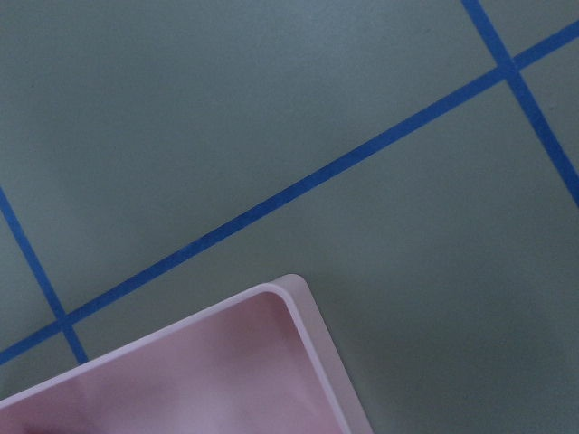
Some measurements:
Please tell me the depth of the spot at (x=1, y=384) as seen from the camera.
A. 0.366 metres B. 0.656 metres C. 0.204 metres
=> A
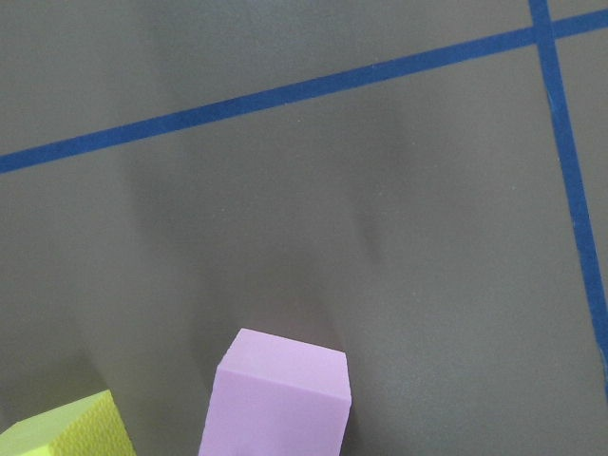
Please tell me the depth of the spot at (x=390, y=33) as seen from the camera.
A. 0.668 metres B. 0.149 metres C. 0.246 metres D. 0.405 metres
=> C
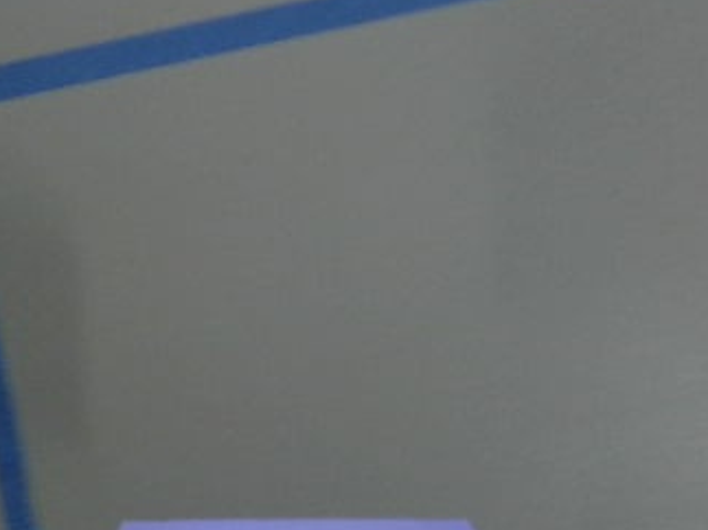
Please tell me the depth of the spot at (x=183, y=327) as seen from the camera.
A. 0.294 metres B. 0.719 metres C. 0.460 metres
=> A
